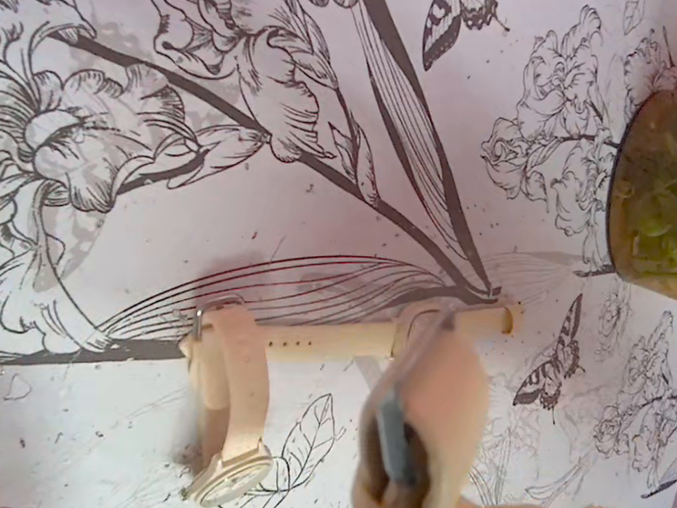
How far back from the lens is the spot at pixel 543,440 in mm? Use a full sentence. The distance from the camera to the spot at pixel 543,440 is 456 mm.
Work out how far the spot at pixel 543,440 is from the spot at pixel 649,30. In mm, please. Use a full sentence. Taking depth into account, the spot at pixel 543,440 and the spot at pixel 649,30 are 286 mm apart.
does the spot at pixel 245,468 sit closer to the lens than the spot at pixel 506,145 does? yep
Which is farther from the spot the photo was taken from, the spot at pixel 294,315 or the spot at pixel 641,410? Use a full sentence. Between the spot at pixel 641,410 and the spot at pixel 294,315, the one that lies farther from the camera is the spot at pixel 641,410.
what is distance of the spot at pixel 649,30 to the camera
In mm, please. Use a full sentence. The scene depth at the spot at pixel 649,30 is 430 mm.
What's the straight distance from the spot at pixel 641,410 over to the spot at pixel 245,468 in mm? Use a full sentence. distance from the spot at pixel 641,410 to the spot at pixel 245,468 is roughly 447 mm
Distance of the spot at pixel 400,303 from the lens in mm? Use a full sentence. From the viewpoint of this photo, the spot at pixel 400,303 is 323 mm away.
